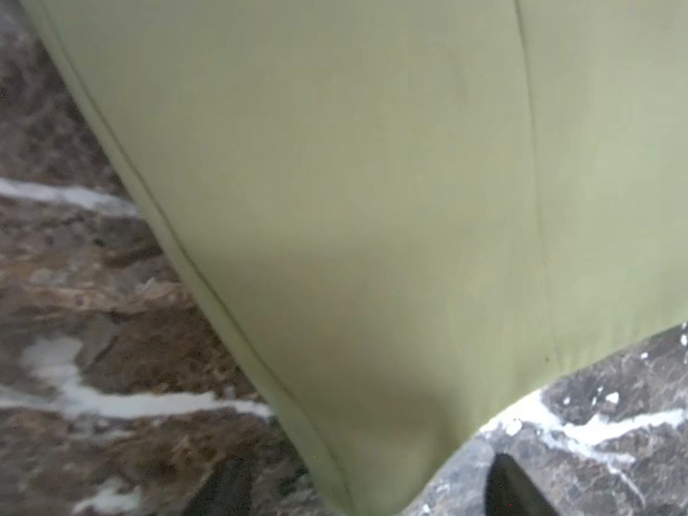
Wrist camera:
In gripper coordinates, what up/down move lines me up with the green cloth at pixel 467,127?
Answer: The gripper's vertical error to the green cloth at pixel 467,127, expressed in its own frame, is 6.8 centimetres up.
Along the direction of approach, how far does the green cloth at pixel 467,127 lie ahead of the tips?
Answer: The forward distance from the fingertips along the gripper's axis to the green cloth at pixel 467,127 is 4.7 centimetres.
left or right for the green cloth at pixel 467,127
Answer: From the hand's current position, the green cloth at pixel 467,127 is to the right.
